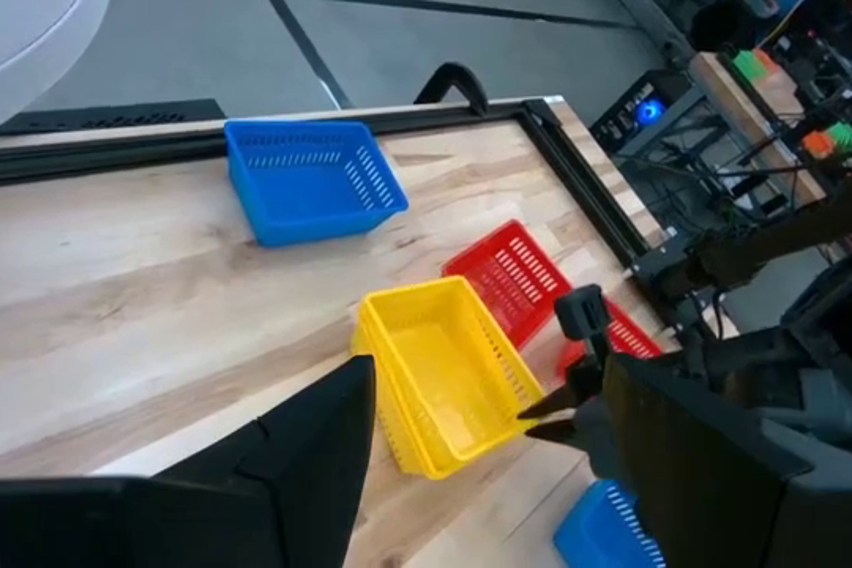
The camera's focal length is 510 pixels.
Along the tool axis, the yellow basket at (458,385) sits beyond the tool tip by 34.3 cm.
In the camera picture, the vertical way to aim at the yellow basket at (458,385) is down.
